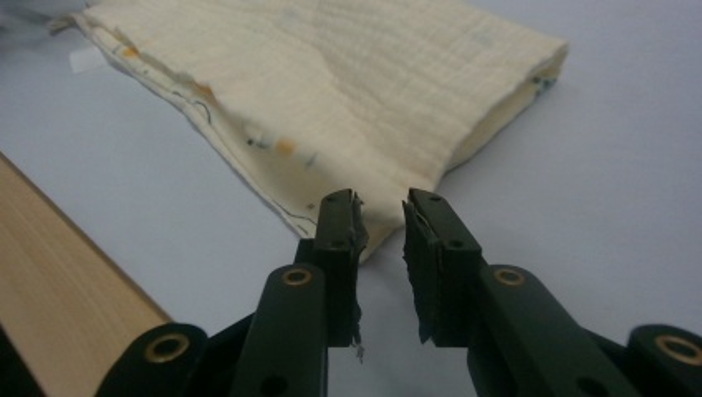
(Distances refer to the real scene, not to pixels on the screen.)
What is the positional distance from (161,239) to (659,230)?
0.19m

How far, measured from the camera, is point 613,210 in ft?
0.42

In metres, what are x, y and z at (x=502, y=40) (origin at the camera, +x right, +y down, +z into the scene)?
(0.067, -0.069, 0.157)

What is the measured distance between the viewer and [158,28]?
0.22m

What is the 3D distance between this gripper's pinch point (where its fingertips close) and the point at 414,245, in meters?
0.02

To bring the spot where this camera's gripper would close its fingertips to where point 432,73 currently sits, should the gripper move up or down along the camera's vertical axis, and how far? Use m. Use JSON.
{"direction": "up", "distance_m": 0.060}

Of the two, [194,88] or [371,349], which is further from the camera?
[194,88]

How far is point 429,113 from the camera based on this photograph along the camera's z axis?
0.454 feet

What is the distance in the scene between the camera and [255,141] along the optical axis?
164 mm

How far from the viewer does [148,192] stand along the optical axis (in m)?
0.17

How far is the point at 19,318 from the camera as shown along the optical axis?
145mm

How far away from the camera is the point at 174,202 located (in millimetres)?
164

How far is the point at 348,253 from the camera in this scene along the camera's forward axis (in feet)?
0.25

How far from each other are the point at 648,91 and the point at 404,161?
0.380ft

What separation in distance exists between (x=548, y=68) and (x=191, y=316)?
0.586 ft

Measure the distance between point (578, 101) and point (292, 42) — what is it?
14.9 cm

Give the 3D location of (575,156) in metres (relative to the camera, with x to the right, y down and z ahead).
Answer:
(0.090, -0.017, 0.143)

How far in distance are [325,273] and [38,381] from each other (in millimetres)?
133

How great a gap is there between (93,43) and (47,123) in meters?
0.08

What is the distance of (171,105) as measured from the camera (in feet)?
0.67

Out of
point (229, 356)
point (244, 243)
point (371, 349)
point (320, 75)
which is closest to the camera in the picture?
point (229, 356)

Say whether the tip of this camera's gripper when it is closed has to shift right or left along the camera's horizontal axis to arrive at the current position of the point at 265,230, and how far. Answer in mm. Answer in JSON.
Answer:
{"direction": "left", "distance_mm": 44}

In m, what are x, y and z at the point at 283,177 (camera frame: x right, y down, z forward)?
(-0.027, -0.008, 0.148)

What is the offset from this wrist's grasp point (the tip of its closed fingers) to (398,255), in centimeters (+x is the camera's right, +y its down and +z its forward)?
(0.7, 1.2, 0.5)

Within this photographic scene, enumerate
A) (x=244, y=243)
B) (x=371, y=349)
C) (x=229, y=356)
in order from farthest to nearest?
(x=244, y=243)
(x=371, y=349)
(x=229, y=356)

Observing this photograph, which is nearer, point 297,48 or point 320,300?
point 320,300

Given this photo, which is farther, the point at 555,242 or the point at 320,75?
the point at 320,75
